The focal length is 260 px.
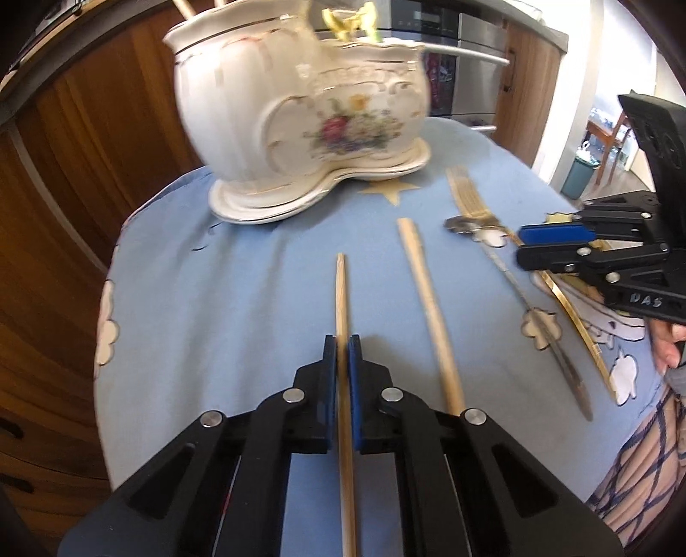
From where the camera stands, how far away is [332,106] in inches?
5.01

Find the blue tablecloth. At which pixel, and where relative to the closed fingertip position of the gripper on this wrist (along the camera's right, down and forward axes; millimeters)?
[223,309], offset (-66, -19, 9)

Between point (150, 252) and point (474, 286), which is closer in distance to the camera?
point (474, 286)

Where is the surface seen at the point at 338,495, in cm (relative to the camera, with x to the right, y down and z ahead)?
(0.0, 9.1, 8.5)

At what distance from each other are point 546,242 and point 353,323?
142 millimetres

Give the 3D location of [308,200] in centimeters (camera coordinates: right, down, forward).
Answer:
(-2.0, -5.2, 16.4)

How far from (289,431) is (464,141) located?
0.32 m

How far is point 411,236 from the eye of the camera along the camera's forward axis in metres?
0.17

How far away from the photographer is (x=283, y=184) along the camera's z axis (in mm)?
154

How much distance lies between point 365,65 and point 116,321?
231 millimetres

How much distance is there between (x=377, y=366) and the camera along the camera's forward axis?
99mm

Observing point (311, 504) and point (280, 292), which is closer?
point (311, 504)

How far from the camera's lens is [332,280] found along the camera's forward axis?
150 mm

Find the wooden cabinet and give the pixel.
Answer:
[86, 142]

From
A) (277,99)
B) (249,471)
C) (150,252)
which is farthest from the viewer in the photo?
(150,252)

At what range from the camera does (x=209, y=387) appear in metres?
0.11

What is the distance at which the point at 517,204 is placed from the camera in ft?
0.61

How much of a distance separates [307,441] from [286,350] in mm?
64

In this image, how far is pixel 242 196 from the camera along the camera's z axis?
0.16 metres
